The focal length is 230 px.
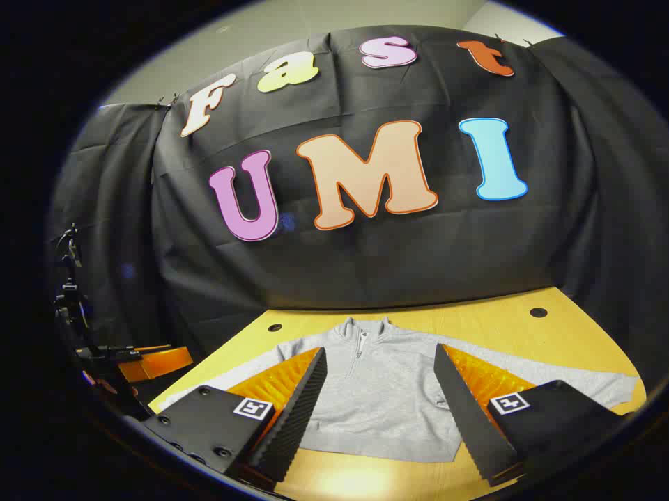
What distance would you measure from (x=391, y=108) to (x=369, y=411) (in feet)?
2.901

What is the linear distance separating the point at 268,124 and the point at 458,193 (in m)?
0.709

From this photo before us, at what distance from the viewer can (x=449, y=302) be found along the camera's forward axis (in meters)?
0.651

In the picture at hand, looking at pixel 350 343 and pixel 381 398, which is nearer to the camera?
pixel 381 398

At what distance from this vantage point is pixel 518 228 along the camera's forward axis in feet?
1.749

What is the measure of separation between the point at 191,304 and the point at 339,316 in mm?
758

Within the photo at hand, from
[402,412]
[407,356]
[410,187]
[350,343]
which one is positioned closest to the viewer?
[402,412]

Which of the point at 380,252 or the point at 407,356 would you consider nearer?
the point at 407,356

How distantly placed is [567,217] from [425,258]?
597 mm

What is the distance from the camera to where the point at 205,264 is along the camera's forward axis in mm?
862

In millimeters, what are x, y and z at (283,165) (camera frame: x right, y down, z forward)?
(-183, -318, 693)

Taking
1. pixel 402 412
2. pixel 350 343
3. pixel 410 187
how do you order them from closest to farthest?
pixel 402 412 < pixel 350 343 < pixel 410 187

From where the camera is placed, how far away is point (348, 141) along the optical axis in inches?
24.73

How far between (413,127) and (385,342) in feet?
2.293

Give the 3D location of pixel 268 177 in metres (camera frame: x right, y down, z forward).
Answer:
(-0.234, -0.278, 0.708)

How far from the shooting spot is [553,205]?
1.550ft

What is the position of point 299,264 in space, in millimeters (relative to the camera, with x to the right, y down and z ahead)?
(-123, 52, 764)

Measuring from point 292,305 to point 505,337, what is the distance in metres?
0.721

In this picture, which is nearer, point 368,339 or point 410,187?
point 368,339

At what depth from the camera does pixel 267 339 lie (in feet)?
2.001

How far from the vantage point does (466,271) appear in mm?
612

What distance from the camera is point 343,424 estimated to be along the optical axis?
25.8cm

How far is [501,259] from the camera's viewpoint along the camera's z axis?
0.570 metres
